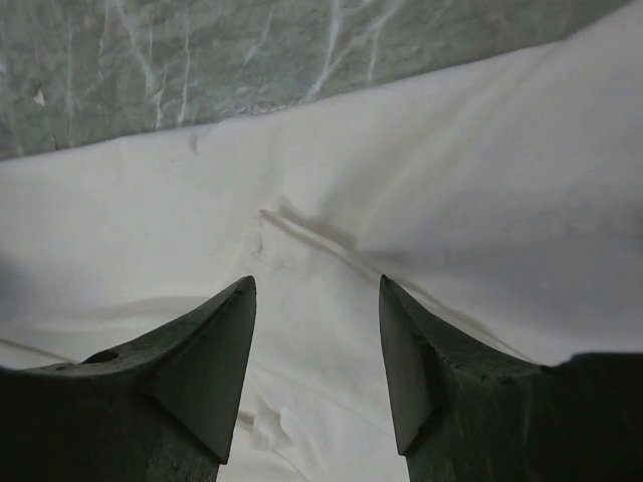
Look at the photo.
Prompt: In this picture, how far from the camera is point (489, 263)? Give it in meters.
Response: Roughly 0.170 m from the viewpoint.

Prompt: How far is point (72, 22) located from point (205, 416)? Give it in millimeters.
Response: roughly 237 mm

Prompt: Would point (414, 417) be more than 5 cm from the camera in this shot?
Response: yes

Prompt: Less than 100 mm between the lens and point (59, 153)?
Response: no

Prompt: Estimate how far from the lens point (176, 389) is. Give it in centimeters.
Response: It's about 7.5 cm away.

